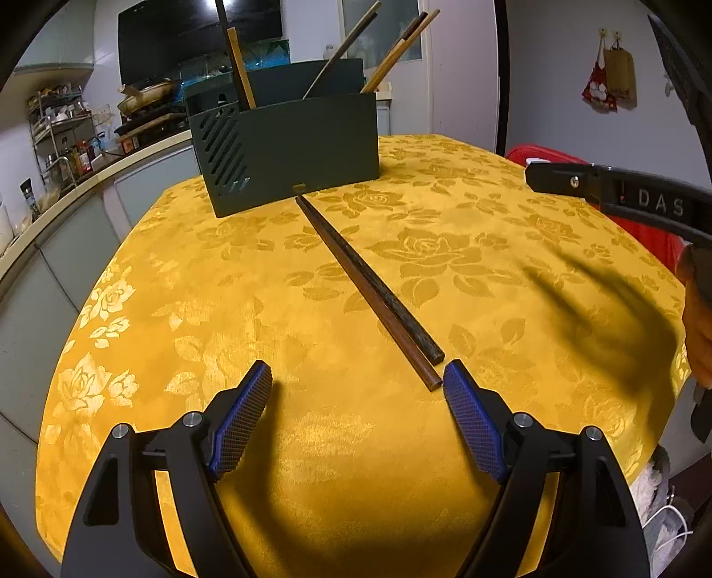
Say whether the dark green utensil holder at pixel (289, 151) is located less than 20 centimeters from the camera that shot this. No
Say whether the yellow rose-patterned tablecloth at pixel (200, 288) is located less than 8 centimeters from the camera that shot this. No
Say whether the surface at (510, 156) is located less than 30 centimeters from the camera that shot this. No
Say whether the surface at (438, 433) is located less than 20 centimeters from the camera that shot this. Yes
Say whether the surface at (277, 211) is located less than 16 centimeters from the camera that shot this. No
